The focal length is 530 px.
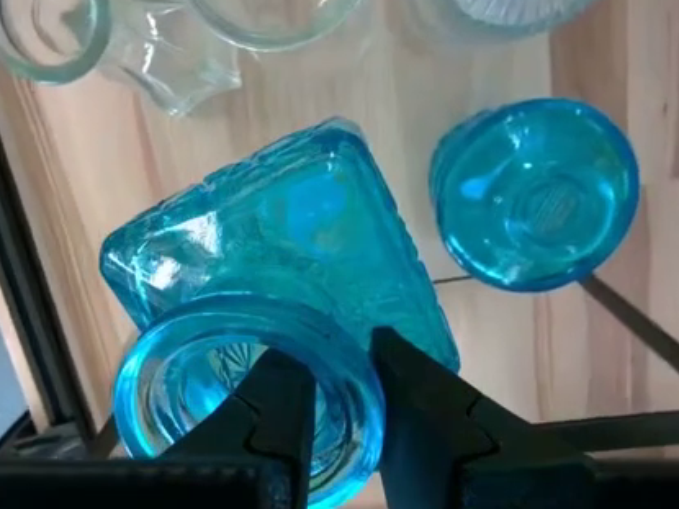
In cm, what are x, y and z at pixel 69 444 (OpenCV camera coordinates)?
(-18.1, 12.7, 33.8)

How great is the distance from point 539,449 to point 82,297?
335 mm

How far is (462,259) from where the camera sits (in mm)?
197

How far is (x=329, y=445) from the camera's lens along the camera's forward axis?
9.3 cm

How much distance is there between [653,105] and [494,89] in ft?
0.353

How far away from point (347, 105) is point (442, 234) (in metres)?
0.095

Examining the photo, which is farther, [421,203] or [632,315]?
[632,315]

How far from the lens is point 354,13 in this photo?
0.246 m

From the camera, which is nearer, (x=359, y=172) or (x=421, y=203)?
(x=359, y=172)

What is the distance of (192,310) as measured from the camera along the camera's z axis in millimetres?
97

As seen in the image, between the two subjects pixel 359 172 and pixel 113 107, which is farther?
pixel 113 107

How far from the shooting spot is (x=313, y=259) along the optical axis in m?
0.111

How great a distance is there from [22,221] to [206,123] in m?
0.154

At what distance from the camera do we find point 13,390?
1349 mm

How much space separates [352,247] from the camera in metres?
0.112

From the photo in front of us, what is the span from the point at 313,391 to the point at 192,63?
0.699 feet

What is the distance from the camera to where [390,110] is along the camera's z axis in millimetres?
259

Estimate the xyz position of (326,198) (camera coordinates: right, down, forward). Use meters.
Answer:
(-0.003, -0.012, 0.112)

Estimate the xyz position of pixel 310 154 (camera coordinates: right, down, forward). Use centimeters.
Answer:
(-0.7, -2.2, 11.5)

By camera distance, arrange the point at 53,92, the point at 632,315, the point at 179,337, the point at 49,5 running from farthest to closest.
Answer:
the point at 632,315 → the point at 53,92 → the point at 49,5 → the point at 179,337

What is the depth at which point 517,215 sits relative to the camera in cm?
18.0

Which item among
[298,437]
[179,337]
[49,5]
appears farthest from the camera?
[49,5]

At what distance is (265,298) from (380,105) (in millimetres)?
181
